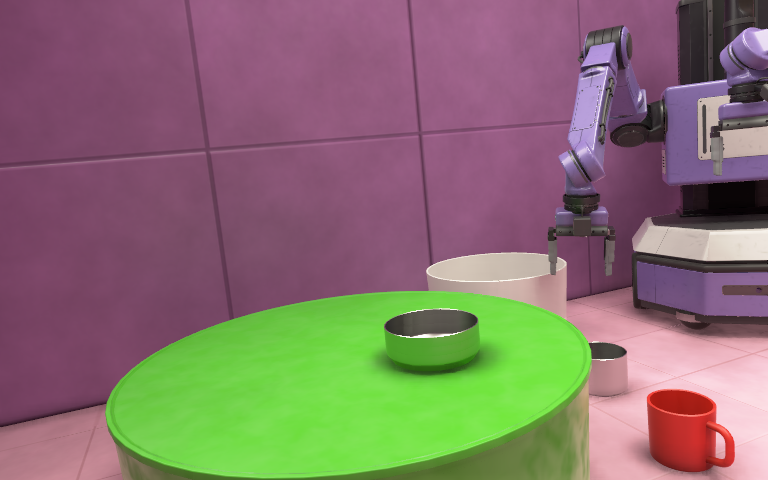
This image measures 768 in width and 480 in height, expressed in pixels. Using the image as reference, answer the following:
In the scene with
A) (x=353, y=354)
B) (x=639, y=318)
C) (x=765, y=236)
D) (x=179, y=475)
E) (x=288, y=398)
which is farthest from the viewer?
(x=639, y=318)

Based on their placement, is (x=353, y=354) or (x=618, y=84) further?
(x=618, y=84)

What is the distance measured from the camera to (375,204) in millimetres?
1399

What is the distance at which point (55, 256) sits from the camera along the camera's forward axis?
3.751 ft

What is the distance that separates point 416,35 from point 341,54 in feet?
0.71

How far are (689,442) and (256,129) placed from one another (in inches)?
41.64

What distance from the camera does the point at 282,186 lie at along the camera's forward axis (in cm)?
130.6

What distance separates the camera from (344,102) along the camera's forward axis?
134.3 cm

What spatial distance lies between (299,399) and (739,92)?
3.136ft

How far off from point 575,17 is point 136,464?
1.59m

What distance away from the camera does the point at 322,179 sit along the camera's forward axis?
4.399 feet

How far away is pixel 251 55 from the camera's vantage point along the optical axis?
125.0cm

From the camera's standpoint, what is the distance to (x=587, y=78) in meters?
1.10

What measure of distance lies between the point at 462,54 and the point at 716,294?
2.855ft

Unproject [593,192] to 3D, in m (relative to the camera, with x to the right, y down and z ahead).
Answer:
(0.400, -0.091, 1.011)

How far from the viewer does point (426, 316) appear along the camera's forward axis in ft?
2.49

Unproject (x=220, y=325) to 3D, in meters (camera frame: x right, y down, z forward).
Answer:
(-0.295, 0.154, 0.956)

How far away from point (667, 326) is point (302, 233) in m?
0.96

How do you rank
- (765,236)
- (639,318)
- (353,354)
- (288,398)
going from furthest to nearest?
(639,318), (765,236), (353,354), (288,398)

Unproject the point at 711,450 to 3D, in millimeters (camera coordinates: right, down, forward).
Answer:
(465, 299, 753)

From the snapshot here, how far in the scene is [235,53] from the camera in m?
1.24

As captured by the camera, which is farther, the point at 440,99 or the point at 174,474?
the point at 440,99

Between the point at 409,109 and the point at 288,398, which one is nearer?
the point at 288,398
